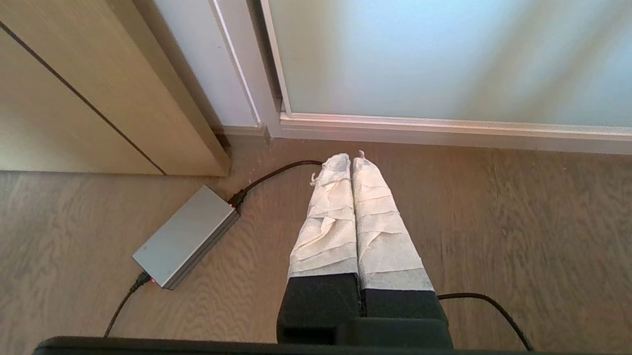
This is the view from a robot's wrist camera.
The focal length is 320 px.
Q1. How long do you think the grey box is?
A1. ~210 millimeters

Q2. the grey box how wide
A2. ~110 millimeters

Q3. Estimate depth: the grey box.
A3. ~668 millimeters

